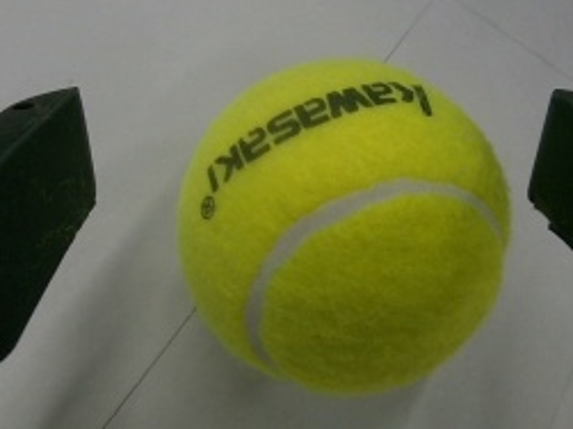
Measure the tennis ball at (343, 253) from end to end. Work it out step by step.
Physical size ~ 5.8 cm
Edges: (343, 60), (343, 393)
Size in pixels = 393 - 60 = 333 px
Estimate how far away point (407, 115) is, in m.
0.081
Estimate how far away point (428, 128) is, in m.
0.081
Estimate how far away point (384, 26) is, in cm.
17.0
